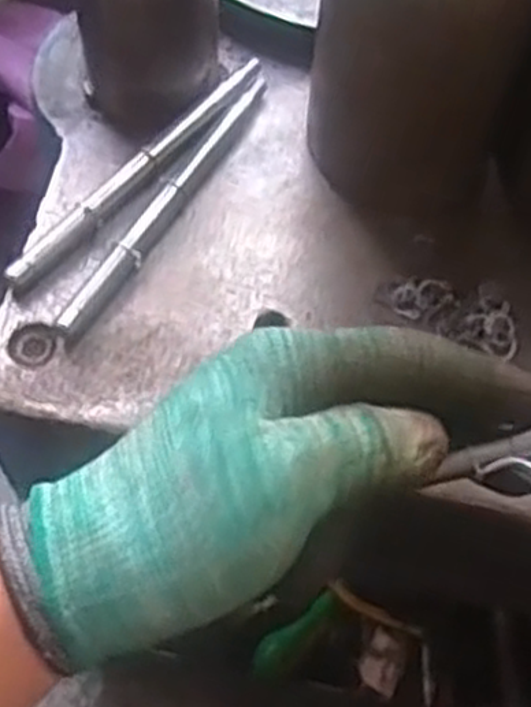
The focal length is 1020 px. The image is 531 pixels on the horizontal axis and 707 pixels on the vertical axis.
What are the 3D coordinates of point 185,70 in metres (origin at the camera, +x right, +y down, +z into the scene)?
(-0.037, -0.131, 0.476)

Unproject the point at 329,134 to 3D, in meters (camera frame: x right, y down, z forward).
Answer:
(0.029, -0.099, 0.463)

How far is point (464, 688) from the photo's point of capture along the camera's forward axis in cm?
76.2

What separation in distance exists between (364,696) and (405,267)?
448mm

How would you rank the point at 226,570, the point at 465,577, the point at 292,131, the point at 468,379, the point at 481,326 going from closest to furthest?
the point at 226,570 < the point at 468,379 < the point at 481,326 < the point at 292,131 < the point at 465,577

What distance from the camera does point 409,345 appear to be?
308 millimetres

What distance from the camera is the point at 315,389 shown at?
0.298 m

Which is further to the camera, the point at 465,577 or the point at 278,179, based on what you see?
the point at 465,577

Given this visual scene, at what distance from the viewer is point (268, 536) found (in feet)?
0.901

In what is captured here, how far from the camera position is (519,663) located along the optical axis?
75.0 cm

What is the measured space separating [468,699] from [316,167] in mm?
466

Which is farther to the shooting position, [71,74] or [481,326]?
[71,74]

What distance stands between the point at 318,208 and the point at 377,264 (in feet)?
0.132

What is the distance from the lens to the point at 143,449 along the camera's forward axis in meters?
0.292

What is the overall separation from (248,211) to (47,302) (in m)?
0.101

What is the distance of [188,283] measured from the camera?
45.2cm

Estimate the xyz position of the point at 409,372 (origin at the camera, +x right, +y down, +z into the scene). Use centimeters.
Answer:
(4.3, 0.6, 30.4)

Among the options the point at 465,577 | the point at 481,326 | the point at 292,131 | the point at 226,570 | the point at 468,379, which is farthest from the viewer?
the point at 465,577

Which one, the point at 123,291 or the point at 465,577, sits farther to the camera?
the point at 465,577

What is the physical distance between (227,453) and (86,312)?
175mm

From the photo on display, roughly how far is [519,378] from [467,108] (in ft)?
0.542

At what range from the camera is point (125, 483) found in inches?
11.30

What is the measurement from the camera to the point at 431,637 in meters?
0.774
